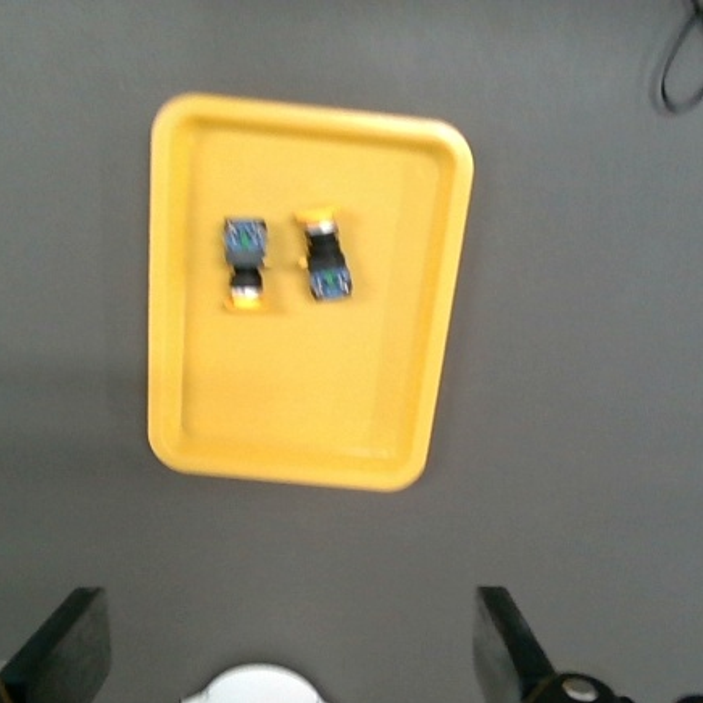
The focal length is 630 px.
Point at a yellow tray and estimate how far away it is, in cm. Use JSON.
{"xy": [303, 391], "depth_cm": 60.6}
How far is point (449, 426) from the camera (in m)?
0.617
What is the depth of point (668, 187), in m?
0.544
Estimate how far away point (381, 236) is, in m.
0.559
